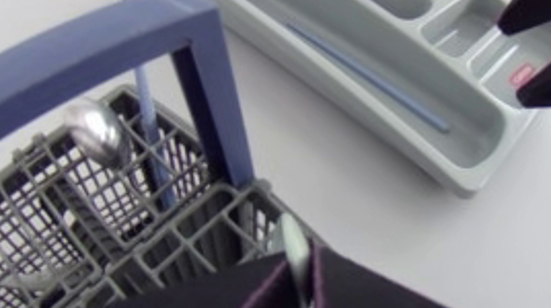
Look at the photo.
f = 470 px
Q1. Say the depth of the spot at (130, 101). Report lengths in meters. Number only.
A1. 0.211

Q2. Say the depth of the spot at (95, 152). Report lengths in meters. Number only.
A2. 0.177

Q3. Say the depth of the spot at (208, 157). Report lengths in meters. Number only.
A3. 0.171

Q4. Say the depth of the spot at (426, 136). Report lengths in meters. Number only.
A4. 0.349

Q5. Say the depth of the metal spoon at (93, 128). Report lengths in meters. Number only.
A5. 0.177

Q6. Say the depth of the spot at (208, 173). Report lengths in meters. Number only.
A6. 0.181

